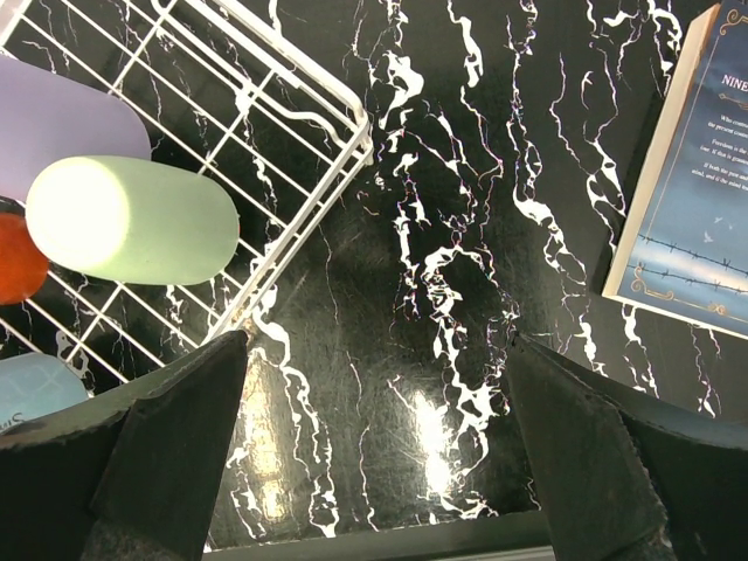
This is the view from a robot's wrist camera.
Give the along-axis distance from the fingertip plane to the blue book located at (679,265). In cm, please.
~13.4 cm
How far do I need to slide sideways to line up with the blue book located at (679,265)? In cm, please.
right by 21.4 cm
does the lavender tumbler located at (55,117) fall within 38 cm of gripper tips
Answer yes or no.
yes
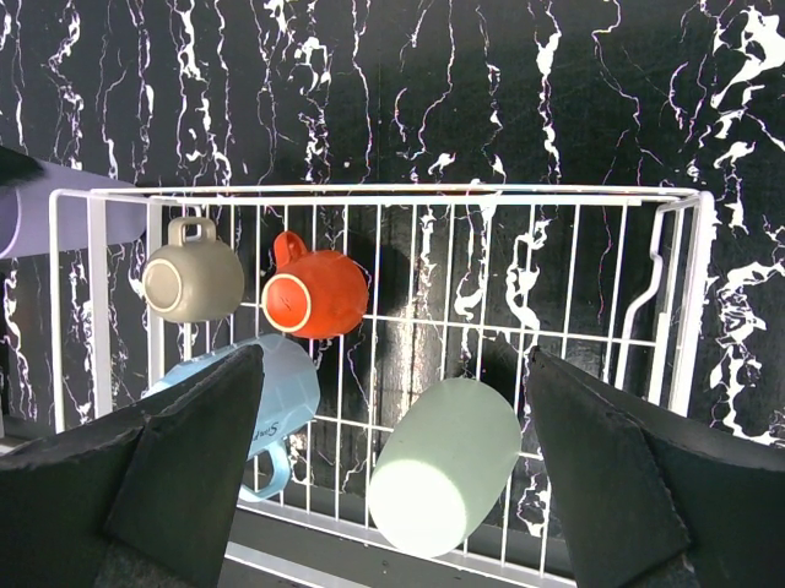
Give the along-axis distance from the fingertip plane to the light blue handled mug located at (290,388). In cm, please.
~8.9 cm
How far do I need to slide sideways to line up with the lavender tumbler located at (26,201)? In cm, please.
left by 27.7 cm
